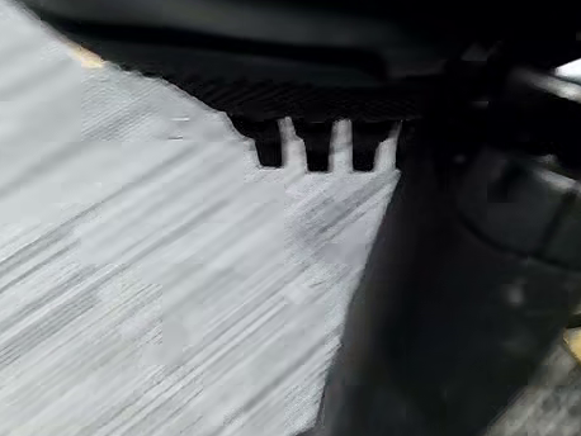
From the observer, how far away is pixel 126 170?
725 millimetres

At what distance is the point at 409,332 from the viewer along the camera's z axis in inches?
2.50

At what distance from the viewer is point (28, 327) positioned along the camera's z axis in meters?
0.63

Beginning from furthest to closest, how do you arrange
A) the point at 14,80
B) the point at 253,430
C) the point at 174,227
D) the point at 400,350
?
1. the point at 14,80
2. the point at 174,227
3. the point at 253,430
4. the point at 400,350

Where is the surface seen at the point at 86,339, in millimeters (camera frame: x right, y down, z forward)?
(-296, 179, 613)

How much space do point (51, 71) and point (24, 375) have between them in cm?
56.0

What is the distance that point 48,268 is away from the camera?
2.171ft

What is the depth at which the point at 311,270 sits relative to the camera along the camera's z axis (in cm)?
62.7

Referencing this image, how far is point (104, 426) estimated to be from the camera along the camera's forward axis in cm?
56.5

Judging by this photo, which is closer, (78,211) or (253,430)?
(253,430)

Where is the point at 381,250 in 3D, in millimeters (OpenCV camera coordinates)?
(16, 6, 68)

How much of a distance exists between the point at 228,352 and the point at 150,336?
121mm

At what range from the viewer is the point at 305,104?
2.98 inches

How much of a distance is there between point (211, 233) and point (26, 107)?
0.44m

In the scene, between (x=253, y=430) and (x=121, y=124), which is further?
(x=121, y=124)

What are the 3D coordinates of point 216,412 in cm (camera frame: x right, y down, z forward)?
(-10.1, 27.4, 55.8)

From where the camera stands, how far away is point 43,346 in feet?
2.02

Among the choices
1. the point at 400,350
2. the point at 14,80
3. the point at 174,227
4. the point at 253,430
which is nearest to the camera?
the point at 400,350

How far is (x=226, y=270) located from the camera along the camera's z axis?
63.8cm

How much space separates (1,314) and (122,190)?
249mm

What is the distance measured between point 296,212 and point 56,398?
433 mm

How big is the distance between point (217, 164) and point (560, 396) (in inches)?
26.75

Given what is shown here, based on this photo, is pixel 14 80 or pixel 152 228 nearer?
pixel 152 228
